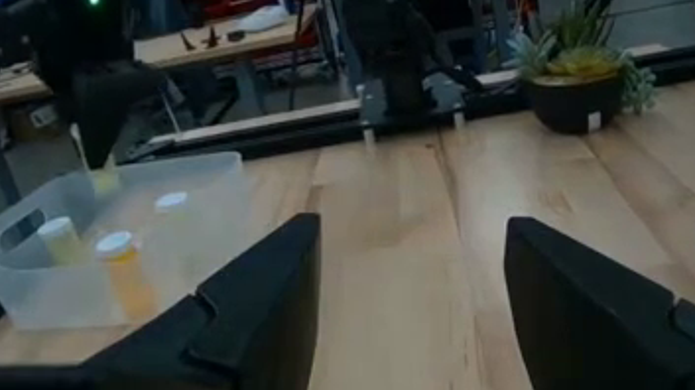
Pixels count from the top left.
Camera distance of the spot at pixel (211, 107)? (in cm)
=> 314.1
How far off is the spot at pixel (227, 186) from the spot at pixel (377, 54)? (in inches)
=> 11.4
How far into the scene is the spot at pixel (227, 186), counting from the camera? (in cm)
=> 52.6
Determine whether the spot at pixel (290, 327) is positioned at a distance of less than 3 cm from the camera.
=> no
